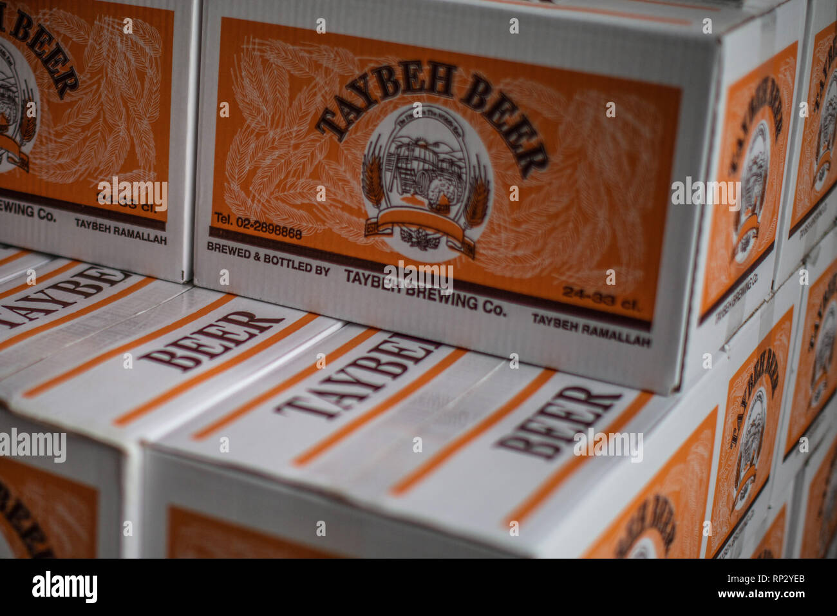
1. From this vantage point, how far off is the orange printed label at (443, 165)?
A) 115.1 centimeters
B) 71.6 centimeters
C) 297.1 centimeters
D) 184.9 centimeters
A) 115.1 centimeters
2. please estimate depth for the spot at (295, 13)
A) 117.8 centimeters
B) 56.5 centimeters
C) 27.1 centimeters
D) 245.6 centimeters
A) 117.8 centimeters
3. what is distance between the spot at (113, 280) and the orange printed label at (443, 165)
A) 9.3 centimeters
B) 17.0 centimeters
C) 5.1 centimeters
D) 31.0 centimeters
D) 31.0 centimeters
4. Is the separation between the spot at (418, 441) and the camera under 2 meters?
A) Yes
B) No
A) Yes
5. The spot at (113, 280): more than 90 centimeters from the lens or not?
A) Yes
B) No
A) Yes
